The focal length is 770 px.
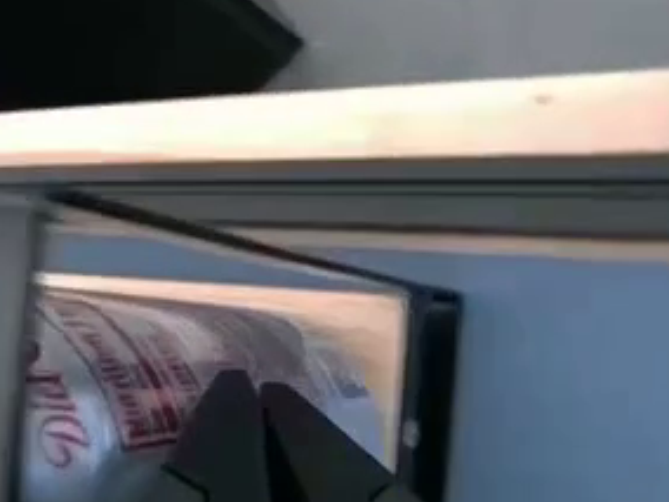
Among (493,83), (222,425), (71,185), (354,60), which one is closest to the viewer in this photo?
(222,425)

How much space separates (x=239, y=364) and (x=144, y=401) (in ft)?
0.110

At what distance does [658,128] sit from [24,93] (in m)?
0.754

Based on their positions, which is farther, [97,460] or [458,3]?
[458,3]

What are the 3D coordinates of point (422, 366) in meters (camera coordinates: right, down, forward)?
(0.022, 0.031, 0.212)

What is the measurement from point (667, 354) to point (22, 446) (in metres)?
0.171

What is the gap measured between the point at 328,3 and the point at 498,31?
0.769ft

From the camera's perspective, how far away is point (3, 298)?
8.2 cm

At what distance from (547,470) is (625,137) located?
0.088 metres

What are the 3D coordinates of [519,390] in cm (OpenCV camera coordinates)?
(4.9, 3.8, 22.0)

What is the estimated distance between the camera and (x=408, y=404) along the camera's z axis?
20.5 cm

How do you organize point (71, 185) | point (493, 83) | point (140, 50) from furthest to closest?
point (140, 50)
point (71, 185)
point (493, 83)

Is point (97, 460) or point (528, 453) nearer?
point (97, 460)

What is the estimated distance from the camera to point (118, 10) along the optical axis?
0.818 metres

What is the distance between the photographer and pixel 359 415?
186 millimetres

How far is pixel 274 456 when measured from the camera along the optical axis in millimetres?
84

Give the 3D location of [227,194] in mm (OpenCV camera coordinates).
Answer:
(-36, -19, 255)

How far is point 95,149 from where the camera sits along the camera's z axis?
277 millimetres

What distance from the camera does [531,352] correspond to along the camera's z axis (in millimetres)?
220

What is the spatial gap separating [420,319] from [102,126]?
5.77 inches

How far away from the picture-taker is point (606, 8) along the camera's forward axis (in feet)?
3.016

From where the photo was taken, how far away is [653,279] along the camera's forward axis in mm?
211

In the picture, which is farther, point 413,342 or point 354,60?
point 354,60
